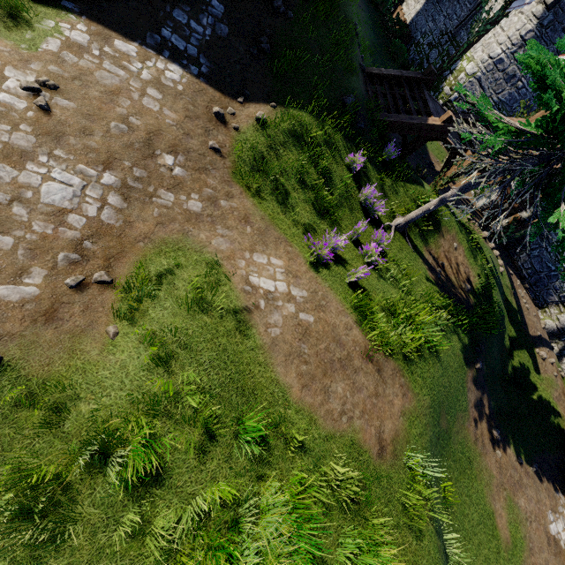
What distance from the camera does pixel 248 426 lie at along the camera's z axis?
4113 millimetres

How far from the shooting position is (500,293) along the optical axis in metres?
12.6

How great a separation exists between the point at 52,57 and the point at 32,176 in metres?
2.58

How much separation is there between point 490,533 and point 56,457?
1062 cm

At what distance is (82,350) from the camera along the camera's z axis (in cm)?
408

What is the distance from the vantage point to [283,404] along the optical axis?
186 inches

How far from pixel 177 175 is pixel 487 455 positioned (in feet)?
39.2

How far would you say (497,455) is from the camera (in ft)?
29.9

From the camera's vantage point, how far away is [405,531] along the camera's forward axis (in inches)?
197

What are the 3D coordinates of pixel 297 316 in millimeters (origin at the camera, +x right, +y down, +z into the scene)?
(309, 681, 5656)

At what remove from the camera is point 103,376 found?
392cm

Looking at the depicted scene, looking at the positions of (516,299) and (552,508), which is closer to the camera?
(552,508)

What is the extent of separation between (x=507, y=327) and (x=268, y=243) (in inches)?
491

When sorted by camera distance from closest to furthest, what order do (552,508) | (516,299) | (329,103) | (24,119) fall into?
(24,119)
(329,103)
(552,508)
(516,299)

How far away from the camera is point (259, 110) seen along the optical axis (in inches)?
295

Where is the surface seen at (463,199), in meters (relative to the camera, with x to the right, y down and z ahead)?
(11.57, -5.32, 18.02)

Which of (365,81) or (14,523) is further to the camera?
(365,81)

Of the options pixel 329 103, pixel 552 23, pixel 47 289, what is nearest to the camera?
pixel 47 289

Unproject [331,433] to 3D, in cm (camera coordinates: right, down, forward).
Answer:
(84, 261, 486)

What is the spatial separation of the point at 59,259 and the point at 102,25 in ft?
17.2

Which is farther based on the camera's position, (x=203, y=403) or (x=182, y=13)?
(x=182, y=13)

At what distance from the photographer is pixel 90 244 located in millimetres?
4641

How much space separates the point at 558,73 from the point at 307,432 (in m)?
7.76
